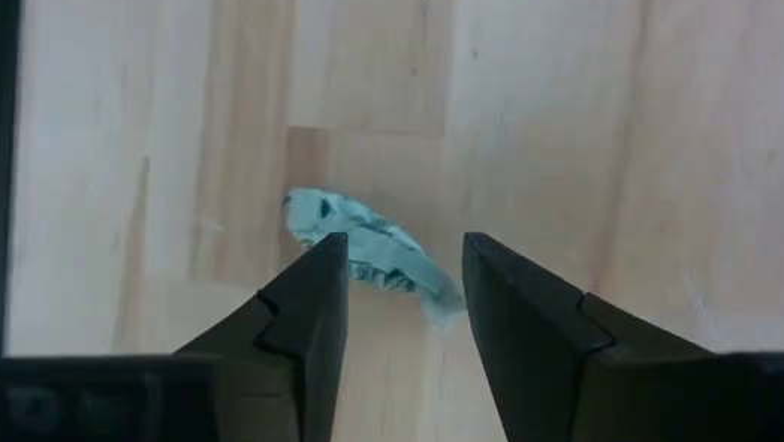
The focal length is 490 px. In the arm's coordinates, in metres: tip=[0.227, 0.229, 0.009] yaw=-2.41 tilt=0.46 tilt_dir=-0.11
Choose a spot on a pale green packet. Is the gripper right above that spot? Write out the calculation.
Pale green packet: at (391, 262)
Spot straight below the gripper: (427, 248)
Gap right in the image ≈ -0.008 m
Gap up in the image ≈ -0.003 m
Image right, in the arm's axes = (cos(yaw), sin(yaw)) = (cos(-2.41), sin(-2.41)) = (-0.744, -0.668)
Image up, in the arm's axes = (-sin(yaw), cos(yaw)) = (0.668, -0.744)
Move = gap right × image right + gap up × image up = -0.008 × (-0.744, -0.668) + (-0.003) × (0.668, -0.744) = (0.004, 0.008) m
Goal = tip + move = (0.227, 0.229) + (0.004, 0.008) = (0.231, 0.237) m
Distance to move = √(0.004² + 0.008²) = 0.009 m
Lined up (within 0.02 m)? 0.009 < 0.02, so yes
